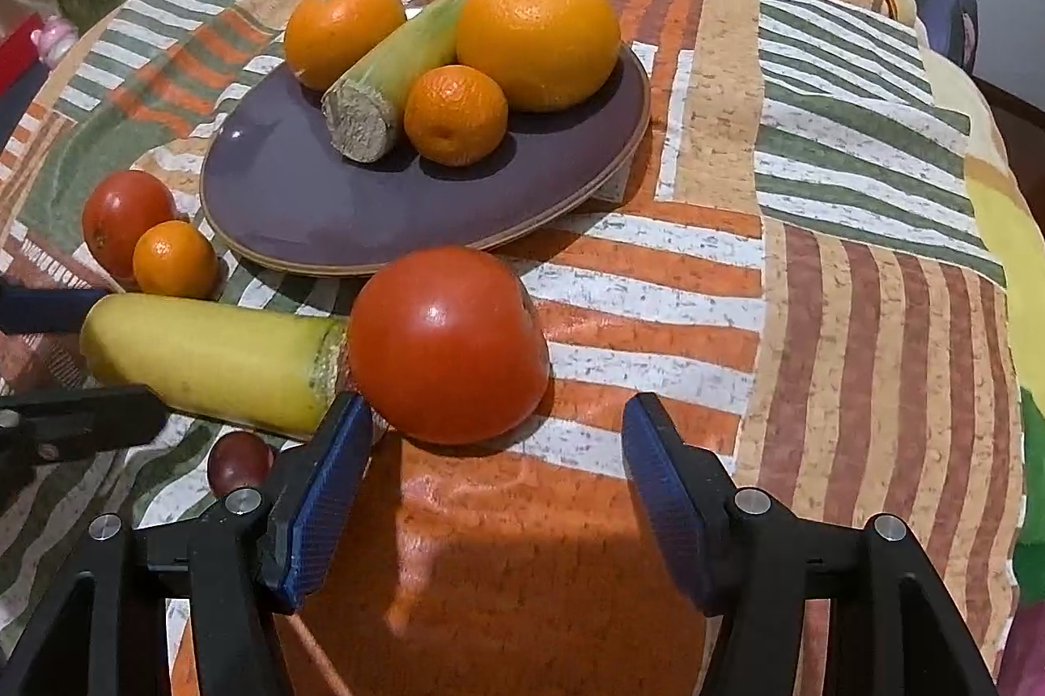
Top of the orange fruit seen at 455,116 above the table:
3 cm
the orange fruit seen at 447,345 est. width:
5 cm
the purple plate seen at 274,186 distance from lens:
19 cm
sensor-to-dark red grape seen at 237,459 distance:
11 cm
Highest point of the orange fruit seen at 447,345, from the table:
3 cm
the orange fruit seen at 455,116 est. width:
4 cm
